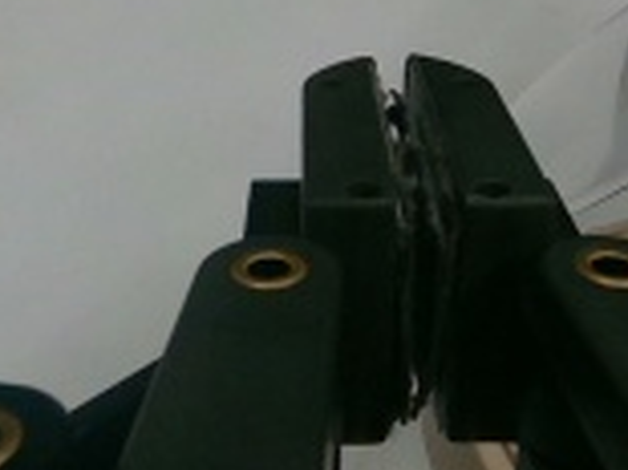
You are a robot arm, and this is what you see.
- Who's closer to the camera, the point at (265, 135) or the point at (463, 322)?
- The point at (463, 322) sits closer.
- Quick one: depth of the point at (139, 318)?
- Looks like 240 mm.
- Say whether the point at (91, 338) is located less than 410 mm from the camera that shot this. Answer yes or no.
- yes
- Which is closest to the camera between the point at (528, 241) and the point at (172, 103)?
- The point at (528, 241) is closer.
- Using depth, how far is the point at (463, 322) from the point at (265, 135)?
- Straight line: 213 mm.
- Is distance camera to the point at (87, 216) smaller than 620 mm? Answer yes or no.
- yes
